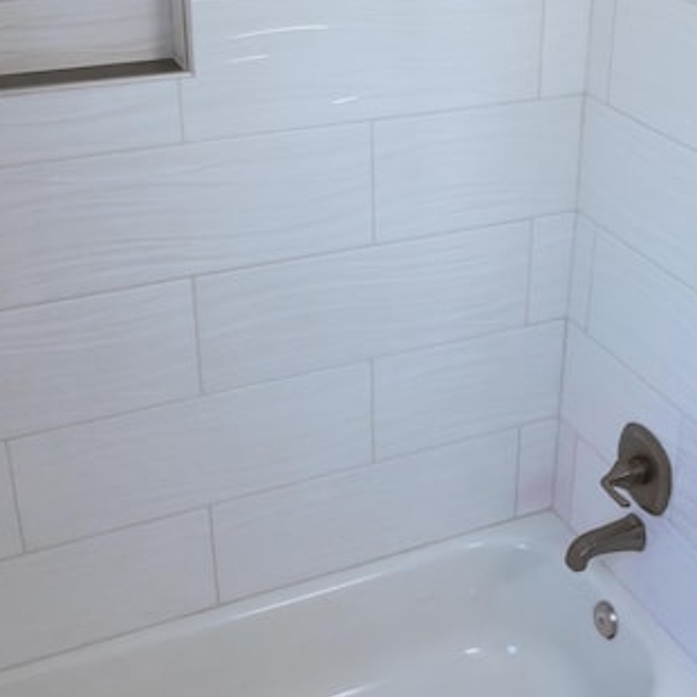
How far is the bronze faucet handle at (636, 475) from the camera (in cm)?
214.6
